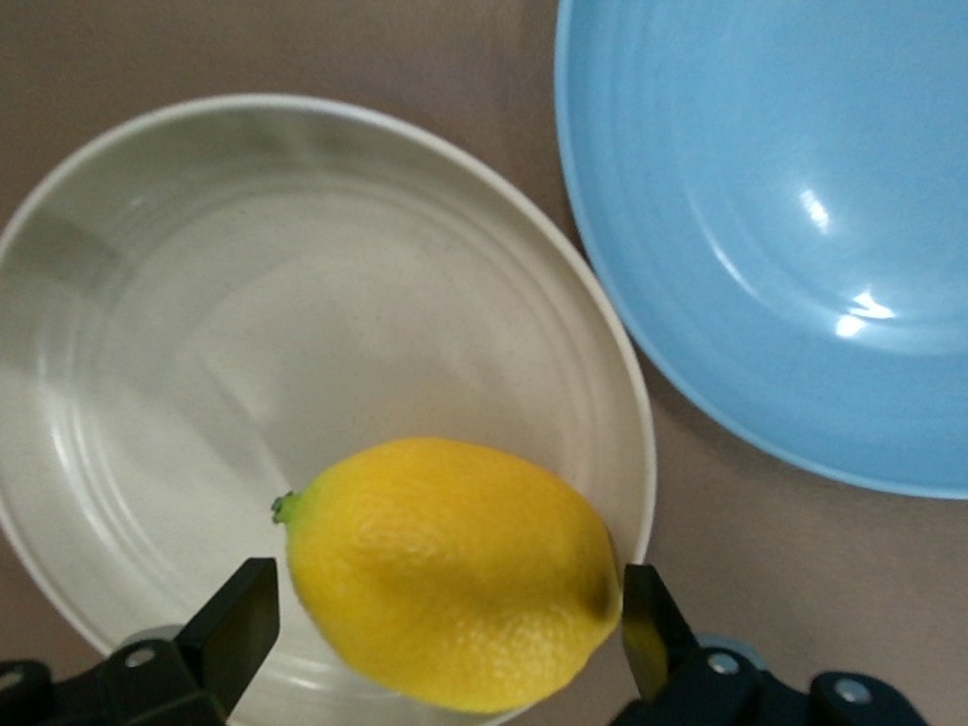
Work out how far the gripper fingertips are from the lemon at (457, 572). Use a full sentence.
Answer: Measured from the fingertips, the lemon at (457, 572) is 3.7 cm away.
